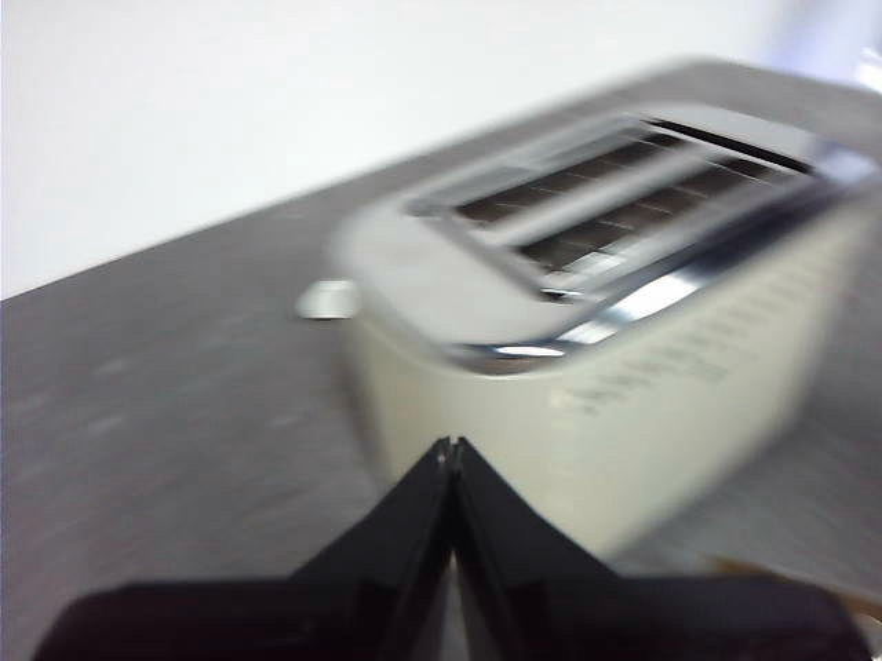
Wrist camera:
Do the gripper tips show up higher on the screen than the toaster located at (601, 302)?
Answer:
no
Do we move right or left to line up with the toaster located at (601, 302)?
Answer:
right
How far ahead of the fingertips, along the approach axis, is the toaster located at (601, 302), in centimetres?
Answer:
10.1 centimetres
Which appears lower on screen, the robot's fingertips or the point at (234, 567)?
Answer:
the point at (234, 567)
